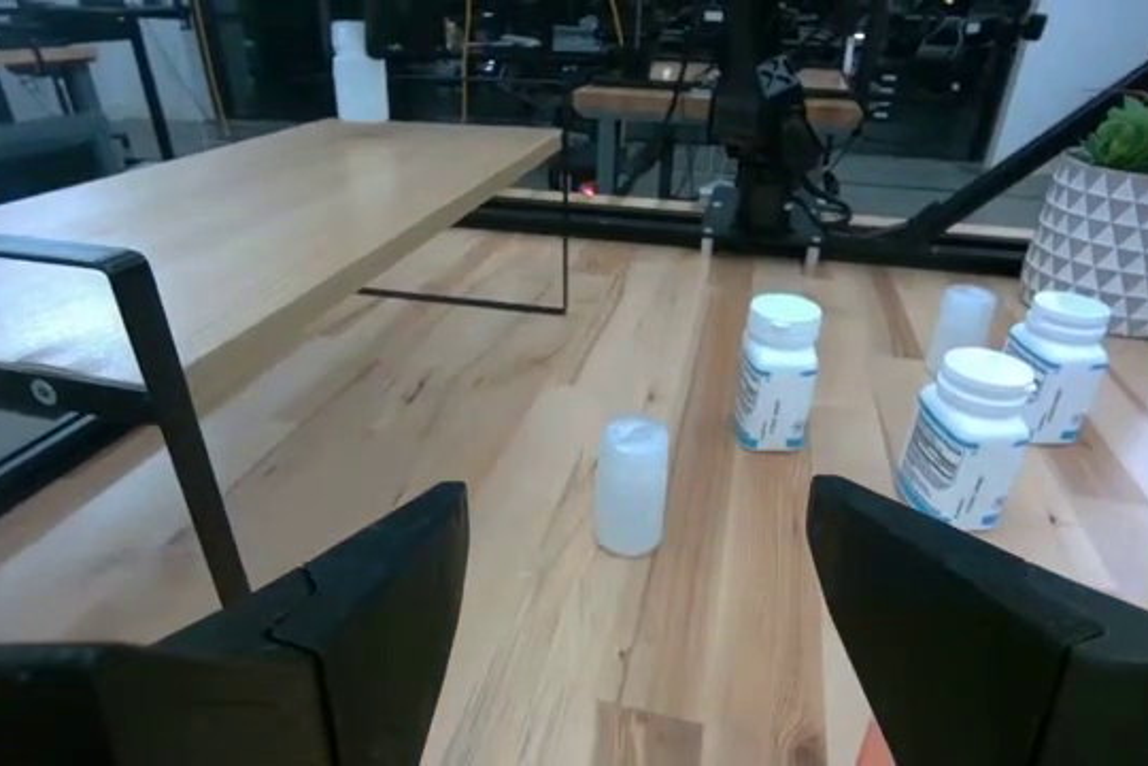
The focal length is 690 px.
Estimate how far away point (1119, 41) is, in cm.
318.2
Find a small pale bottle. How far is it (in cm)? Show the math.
Position in the image: (630, 488)
Endpoints: (595, 484), (665, 487)
Size in pixels = sqrt((665 - 595)^2 + (487 - 484)^2) = 70 px
Real size ≈ 3.2 cm
Depth = focal length * real size / size in pixels = 690 * 3.2 / 70 = 31.5 cm
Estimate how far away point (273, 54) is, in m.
4.182
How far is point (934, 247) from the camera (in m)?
0.701
